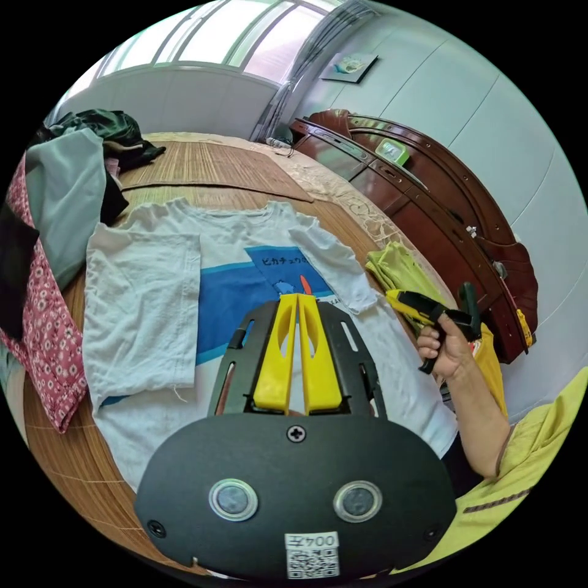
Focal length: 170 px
How far does the white t-shirt located at column 258, row 269 lie from the point of view of this shot (inches)?
Answer: Maybe 13.5 inches.
camera-to-spot at column 288, row 229 minus camera-to-spot at column 316, row 391 (inches)?
Answer: 15.2 inches, approximately.
Give me the range from the camera to the spot at column 429, row 402. (Unit: inches)
Answer: About 13.3 inches.
Where along the depth axis is the spot at column 174, row 244, counting from the camera (inches)?
Answer: Maybe 10.8 inches.
nearer the camera? the spot at column 313, row 231 or the spot at column 280, row 146
Answer: Going with the spot at column 313, row 231.
Looking at this photo, what's the depth of the spot at column 222, row 313 (inches)?
Answer: About 10.2 inches.
The white t-shirt located at column 258, row 269 from the spot at column 313, row 231, distance (inches)?
Answer: approx 8.1 inches
Taking depth into account, what's the distance between the spot at column 316, row 391 and the spot at column 288, row 229 (inches)?
Answer: Roughly 17.7 inches in a straight line.
